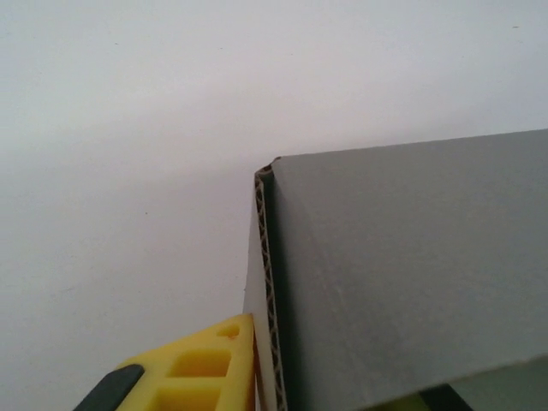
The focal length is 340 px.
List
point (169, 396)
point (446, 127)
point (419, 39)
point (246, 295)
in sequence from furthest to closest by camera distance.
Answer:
1. point (419, 39)
2. point (446, 127)
3. point (246, 295)
4. point (169, 396)

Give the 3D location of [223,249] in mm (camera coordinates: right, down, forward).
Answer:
(-22, 21, 158)

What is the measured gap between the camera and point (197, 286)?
0.15m

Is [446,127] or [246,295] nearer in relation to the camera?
[246,295]

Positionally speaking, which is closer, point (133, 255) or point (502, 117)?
point (133, 255)

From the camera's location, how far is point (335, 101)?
21.9cm

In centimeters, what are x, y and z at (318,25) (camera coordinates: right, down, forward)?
(3.8, -14.4, 26.6)

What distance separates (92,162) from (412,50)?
24.1 cm

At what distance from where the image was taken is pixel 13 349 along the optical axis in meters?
0.13

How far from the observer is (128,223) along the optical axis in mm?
161

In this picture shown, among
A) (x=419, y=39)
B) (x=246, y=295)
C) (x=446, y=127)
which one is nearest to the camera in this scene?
(x=246, y=295)

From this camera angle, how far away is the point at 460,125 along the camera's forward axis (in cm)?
21.8

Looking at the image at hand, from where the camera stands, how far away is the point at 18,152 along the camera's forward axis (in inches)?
6.96

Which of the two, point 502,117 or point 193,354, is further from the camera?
point 502,117

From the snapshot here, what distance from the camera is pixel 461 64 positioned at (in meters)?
0.25

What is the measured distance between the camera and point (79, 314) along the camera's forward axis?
0.14m

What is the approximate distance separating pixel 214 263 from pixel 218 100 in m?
0.11

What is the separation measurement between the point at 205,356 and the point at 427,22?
0.32m

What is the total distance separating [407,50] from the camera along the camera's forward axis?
258mm

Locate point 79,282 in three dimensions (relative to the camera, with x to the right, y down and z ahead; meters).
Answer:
(-0.083, 0.033, 0.144)

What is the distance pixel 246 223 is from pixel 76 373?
9.2 cm

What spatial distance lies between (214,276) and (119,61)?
166 millimetres

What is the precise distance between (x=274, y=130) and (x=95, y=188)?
0.338 ft
